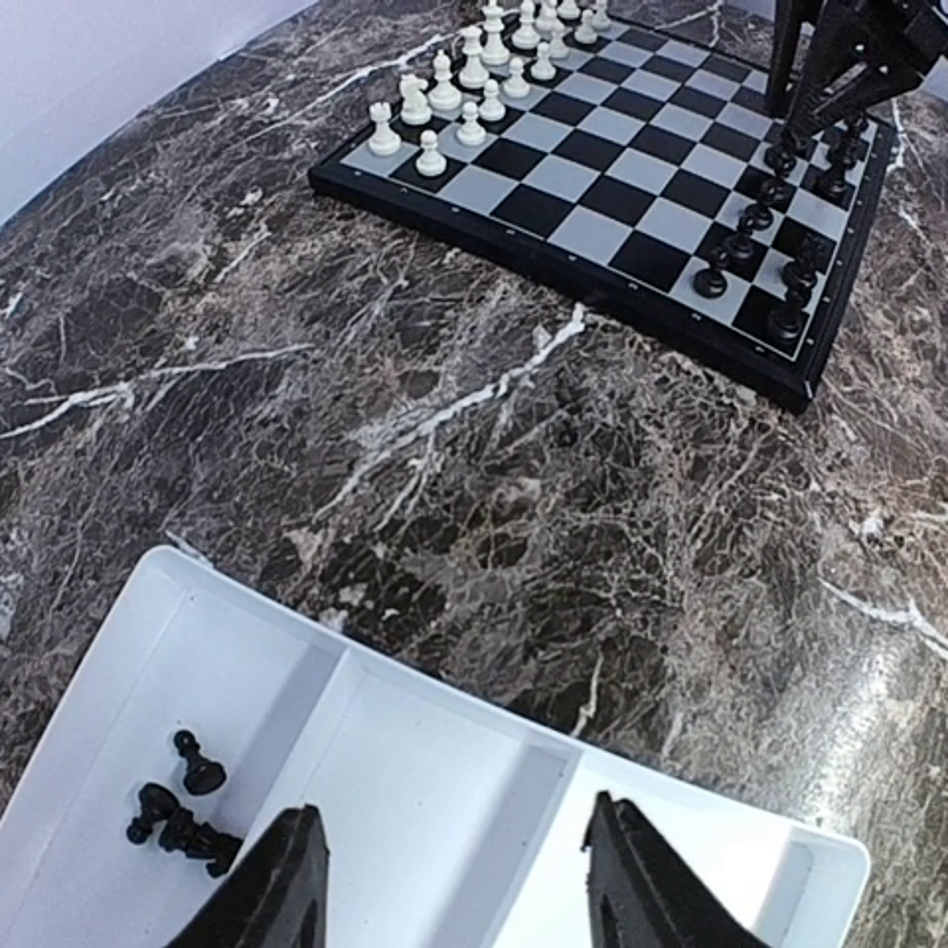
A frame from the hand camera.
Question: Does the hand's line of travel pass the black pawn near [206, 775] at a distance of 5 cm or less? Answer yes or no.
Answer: No.

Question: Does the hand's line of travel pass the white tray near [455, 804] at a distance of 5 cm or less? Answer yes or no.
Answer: No.

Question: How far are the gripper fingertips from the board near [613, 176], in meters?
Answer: 0.327

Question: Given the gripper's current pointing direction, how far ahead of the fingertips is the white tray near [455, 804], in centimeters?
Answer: 8.5

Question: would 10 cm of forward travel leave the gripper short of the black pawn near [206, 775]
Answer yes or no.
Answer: No.

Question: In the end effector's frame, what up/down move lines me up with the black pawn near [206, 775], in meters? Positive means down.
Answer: 0.092

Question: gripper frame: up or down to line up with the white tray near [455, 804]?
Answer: down

